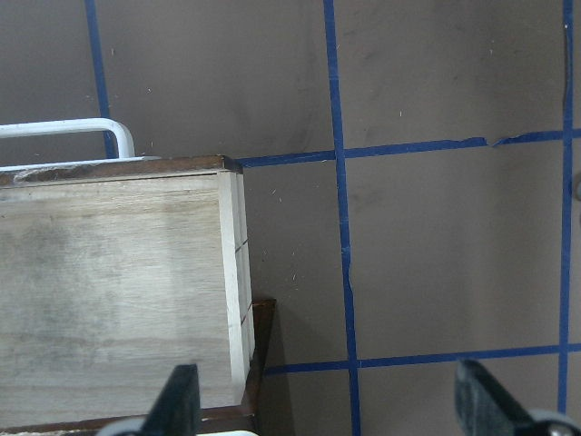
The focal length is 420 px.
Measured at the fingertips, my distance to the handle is 10 inches.
